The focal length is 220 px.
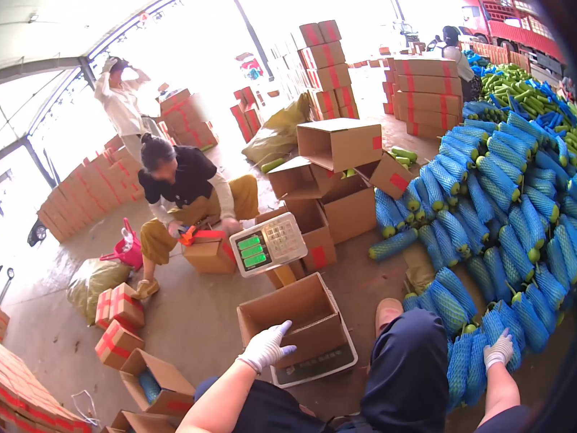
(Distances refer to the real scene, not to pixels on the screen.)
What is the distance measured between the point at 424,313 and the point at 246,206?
0.984m

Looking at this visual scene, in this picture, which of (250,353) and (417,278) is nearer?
(250,353)

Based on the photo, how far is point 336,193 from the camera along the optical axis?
0.943m

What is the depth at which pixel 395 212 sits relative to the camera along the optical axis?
37.89 inches

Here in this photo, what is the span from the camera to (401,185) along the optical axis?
91.2cm

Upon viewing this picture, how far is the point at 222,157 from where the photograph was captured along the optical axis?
2460 mm

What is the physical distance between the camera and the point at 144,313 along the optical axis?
100.5 centimetres

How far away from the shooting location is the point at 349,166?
2.453ft

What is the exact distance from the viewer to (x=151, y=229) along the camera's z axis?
1.102m

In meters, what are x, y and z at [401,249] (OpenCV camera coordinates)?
(0.491, 0.143, 0.858)

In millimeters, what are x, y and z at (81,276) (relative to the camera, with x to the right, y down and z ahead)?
(-1630, 510, 1140)

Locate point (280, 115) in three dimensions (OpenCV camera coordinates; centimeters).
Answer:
(-4.9, -89.3, 183.0)

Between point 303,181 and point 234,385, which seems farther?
point 303,181

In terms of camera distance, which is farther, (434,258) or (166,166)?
(166,166)

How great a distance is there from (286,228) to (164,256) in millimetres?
898

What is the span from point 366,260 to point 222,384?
80.1 centimetres

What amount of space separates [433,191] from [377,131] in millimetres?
397

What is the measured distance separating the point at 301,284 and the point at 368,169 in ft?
2.053

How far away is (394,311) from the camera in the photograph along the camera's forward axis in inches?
26.63

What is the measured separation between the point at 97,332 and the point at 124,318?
33.9 cm

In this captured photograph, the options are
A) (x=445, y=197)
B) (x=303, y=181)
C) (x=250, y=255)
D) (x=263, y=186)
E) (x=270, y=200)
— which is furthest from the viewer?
(x=263, y=186)

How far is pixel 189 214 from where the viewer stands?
1184mm

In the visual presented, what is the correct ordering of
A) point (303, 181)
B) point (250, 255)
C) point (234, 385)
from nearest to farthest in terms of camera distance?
1. point (234, 385)
2. point (250, 255)
3. point (303, 181)
